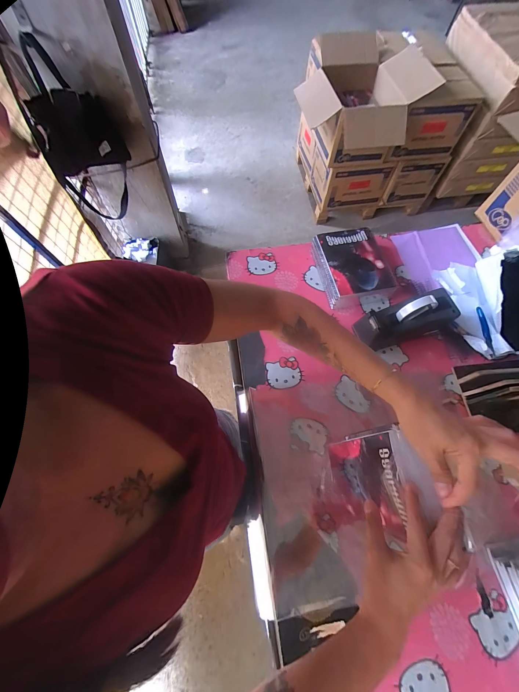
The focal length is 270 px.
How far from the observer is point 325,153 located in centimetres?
170.5

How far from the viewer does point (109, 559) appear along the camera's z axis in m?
0.198

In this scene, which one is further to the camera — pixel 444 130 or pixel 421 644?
pixel 444 130

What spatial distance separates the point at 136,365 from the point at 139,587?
17.1 cm

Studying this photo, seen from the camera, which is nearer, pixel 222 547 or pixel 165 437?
pixel 165 437

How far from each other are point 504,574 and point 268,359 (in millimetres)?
567

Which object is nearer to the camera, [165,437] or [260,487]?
[165,437]

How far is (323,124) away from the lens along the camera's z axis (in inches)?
62.47

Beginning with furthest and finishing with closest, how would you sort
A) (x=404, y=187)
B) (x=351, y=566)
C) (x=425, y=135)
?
(x=404, y=187), (x=425, y=135), (x=351, y=566)

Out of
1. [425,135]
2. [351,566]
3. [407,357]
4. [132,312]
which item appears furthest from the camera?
[425,135]

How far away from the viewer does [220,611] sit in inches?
45.93

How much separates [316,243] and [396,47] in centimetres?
213.8

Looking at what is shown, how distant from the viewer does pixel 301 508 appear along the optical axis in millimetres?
518

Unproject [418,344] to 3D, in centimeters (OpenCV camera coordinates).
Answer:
(39.4, -0.4, 67.2)

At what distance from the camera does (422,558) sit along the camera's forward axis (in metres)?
0.299

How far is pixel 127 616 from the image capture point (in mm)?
197

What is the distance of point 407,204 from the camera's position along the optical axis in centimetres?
209.6

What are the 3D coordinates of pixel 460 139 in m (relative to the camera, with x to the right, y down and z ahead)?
(1.284, -1.320, 1.737)

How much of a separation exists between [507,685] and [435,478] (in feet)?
1.407

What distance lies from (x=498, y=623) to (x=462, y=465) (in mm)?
412

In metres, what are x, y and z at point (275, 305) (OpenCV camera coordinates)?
(0.022, -0.056, 0.372)

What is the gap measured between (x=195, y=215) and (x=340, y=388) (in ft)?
6.936

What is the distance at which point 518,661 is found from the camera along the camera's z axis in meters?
0.441
